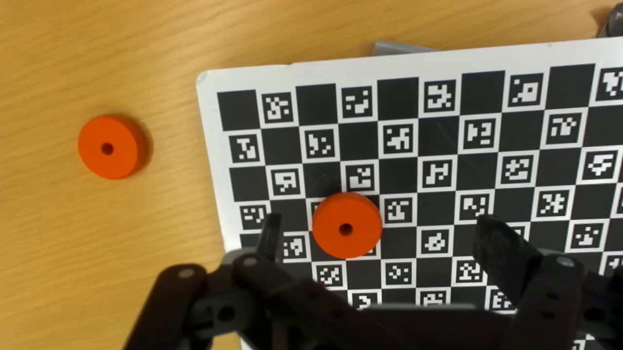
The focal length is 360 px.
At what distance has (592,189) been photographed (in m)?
0.185

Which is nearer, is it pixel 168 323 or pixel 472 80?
pixel 168 323

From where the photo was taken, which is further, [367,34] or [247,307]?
[367,34]

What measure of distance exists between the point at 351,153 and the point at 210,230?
10.3 centimetres

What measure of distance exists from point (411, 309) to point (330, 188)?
0.103 m

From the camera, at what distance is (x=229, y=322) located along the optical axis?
0.114 meters

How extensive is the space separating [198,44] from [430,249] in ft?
0.567

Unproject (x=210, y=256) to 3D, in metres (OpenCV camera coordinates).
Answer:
(-0.066, 0.051, 0.229)

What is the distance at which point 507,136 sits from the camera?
17.9 cm

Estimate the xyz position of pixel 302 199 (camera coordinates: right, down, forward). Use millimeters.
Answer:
(-6, 12, 197)

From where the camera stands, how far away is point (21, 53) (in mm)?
206

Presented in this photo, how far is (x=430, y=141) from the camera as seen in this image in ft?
0.597

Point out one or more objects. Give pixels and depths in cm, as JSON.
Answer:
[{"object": "orange disc", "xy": [347, 217], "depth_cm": 18.8}]

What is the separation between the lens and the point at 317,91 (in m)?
0.178

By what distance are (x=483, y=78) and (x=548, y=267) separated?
0.097m

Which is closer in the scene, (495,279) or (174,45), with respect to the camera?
(495,279)

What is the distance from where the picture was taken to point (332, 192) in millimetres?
194

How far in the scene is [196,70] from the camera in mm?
200
